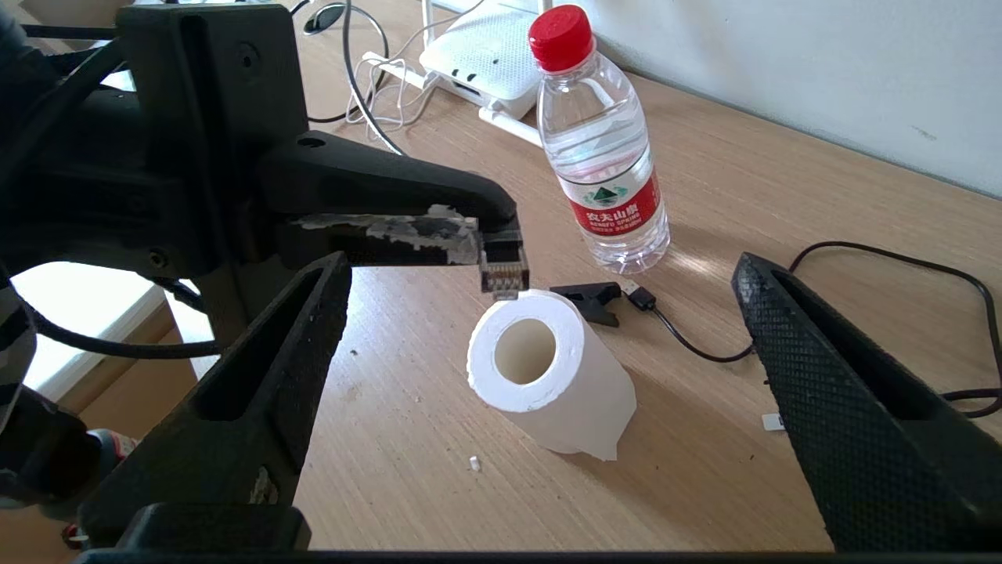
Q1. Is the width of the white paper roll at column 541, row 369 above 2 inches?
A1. Yes.

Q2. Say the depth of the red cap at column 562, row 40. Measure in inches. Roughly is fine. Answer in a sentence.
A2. The z-distance from the camera to the red cap at column 562, row 40 is 11 inches.

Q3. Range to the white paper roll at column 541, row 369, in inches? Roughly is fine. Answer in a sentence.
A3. The range from the camera to the white paper roll at column 541, row 369 is 12 inches.

